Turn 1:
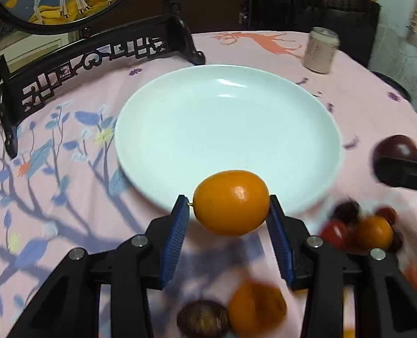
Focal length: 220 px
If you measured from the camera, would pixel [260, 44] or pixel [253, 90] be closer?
pixel [253, 90]
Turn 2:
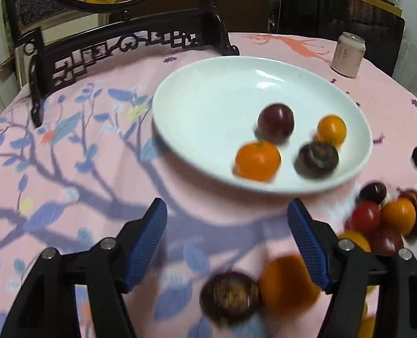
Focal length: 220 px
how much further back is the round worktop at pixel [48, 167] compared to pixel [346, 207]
29 mm
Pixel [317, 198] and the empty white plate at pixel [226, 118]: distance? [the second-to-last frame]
159 mm
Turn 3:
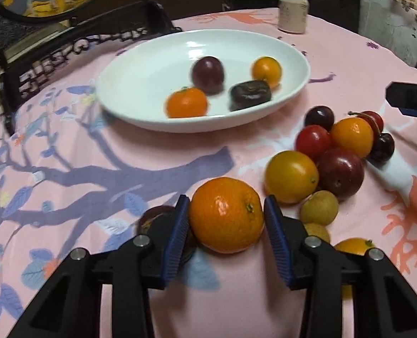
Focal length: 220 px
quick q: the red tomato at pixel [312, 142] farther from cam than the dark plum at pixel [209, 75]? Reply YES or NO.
NO
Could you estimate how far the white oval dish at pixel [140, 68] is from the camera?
278 mm
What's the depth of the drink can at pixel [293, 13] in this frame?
340 mm
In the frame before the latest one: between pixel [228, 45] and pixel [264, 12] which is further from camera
pixel [264, 12]
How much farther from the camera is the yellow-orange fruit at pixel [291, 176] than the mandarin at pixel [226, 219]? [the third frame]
20 mm
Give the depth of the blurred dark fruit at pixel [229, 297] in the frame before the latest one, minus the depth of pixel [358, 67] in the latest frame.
-146 mm
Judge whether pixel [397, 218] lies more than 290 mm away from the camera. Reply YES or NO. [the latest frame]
NO
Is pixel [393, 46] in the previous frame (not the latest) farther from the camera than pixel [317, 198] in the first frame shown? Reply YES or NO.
YES
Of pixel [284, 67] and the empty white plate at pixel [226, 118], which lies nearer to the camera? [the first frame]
the empty white plate at pixel [226, 118]
